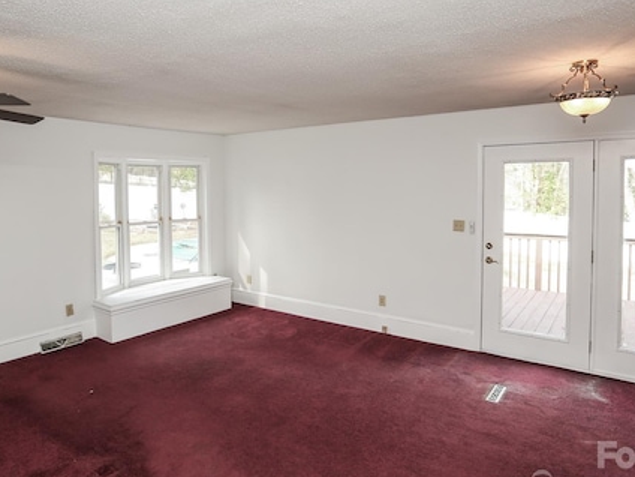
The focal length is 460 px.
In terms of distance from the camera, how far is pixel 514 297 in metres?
4.53

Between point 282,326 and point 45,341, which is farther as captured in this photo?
point 282,326

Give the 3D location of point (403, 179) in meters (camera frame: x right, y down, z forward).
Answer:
(0.88, -0.63, 4.90)

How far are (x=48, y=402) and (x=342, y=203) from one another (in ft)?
11.3

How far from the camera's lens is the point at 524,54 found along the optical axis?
8.31 feet

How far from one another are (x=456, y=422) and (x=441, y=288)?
67.3 inches

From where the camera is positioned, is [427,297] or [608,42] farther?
[427,297]

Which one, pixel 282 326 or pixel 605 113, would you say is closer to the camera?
pixel 605 113

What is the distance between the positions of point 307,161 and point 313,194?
0.41 m

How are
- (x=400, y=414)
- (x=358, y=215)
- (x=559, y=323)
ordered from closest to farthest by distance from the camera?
(x=400, y=414) → (x=559, y=323) → (x=358, y=215)

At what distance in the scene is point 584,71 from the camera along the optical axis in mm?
2802

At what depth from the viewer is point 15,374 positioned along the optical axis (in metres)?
3.81

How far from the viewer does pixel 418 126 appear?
4.75 metres

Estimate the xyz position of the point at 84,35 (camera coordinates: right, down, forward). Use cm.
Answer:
(-107, -93, 195)

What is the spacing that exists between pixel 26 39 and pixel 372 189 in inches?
146

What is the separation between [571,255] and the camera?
4.22 metres

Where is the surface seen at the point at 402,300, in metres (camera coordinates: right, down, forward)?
(0.88, 0.65, 5.05)

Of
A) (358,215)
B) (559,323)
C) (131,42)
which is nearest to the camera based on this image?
(131,42)

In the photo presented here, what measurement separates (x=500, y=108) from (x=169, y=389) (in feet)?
12.4

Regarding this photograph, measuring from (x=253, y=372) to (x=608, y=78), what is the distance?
3.42m

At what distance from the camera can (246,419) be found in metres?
3.23

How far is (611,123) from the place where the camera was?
3.90 metres

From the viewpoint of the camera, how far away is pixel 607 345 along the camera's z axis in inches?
164
